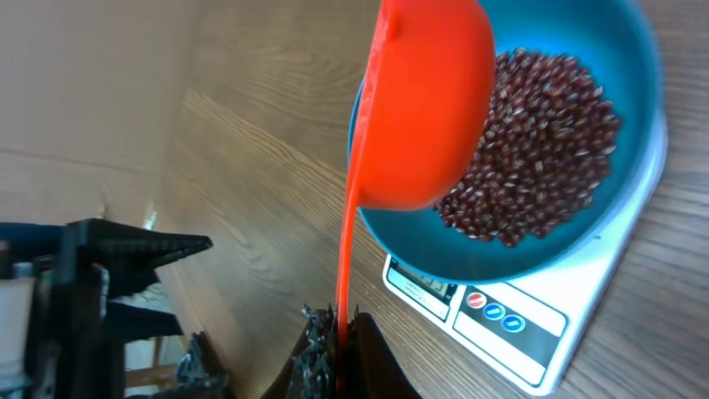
Prompt: Is the white scale at pixel (515, 320) less than 400 millimetres from where the fingers end? True or false?
Response: True.

Prompt: Distance and direction, both horizontal and vertical, from the gripper's aim to the bowl at pixel (592, 29)? Report lengths in millimetres. Count right and down as positive.
Response: (121, -74)

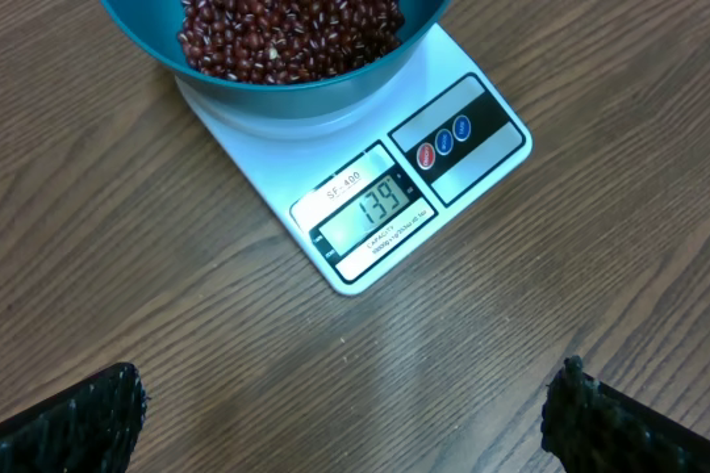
Prompt: Is the blue bowl at pixel (147, 19) less than 100 millimetres from where the fingers end? True or false?
Response: False.

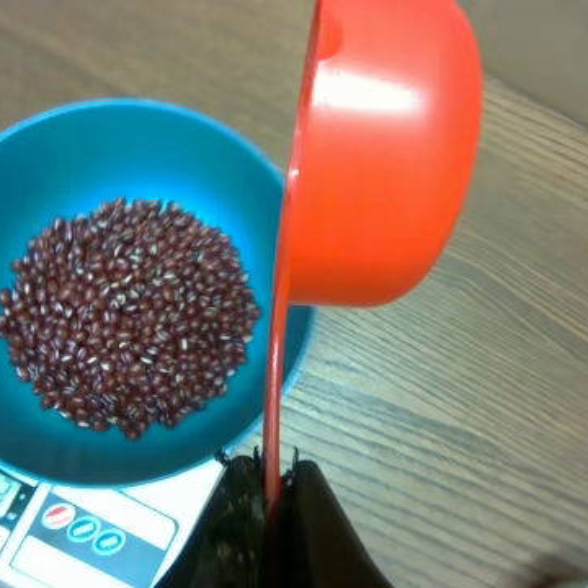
Prompt: Is the scale at pixel (43, 533) less than 400 millimetres from where the fingers end? True or false?
Response: True.

